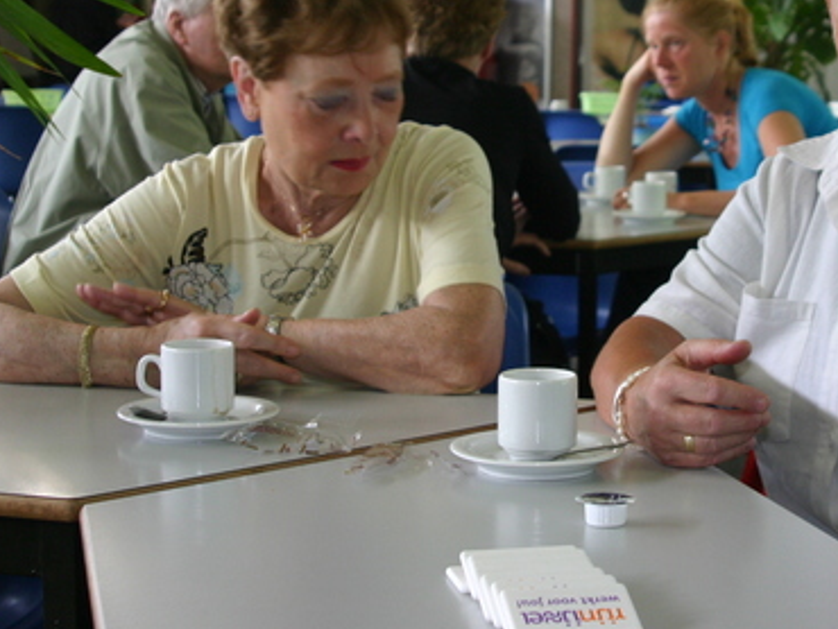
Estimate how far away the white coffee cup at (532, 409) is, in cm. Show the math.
Endpoints: (536, 368), (536, 460)
True span ≈ 9.6 cm
Apparent span = 460 − 368 = 92 px
Focal length ≈ 1380 px
Depth = focal length × true span ÷ apparent span = 1380 × 9.6 ÷ 92 = 144.0 cm
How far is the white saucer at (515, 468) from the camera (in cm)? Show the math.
Endpoints: (449, 450), (623, 450)
True span ≈ 17.9 cm
Apparent span = 623 − 449 = 174 px
Depth = focal length × true span ÷ apparent span = 1380 × 17.9 ÷ 174 = 142.0 cm
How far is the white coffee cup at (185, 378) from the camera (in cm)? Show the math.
Endpoints: (135, 378), (235, 378)
True span ≈ 11.5 cm
Apparent span = 235 − 135 = 100 px
Depth = focal length × true span ÷ apparent span = 1380 × 11.5 ÷ 100 = 158.7 cm
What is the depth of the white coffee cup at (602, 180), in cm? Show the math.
Endpoints: (584, 183), (626, 183)
True span ≈ 12.9 cm
Apparent span = 626 − 584 = 42 px
Depth = focal length × true span ÷ apparent span = 1380 × 12.9 ÷ 42 = 423.9 cm
